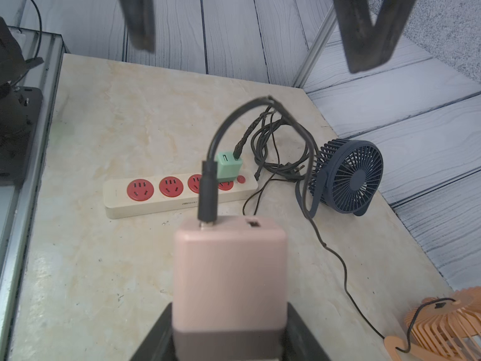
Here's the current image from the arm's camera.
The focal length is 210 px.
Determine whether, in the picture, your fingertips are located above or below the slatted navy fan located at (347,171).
below
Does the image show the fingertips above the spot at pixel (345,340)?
yes
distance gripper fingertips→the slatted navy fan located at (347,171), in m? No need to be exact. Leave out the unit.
0.34
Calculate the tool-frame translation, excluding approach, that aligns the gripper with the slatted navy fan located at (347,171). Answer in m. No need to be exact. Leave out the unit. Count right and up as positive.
0.20, -0.06
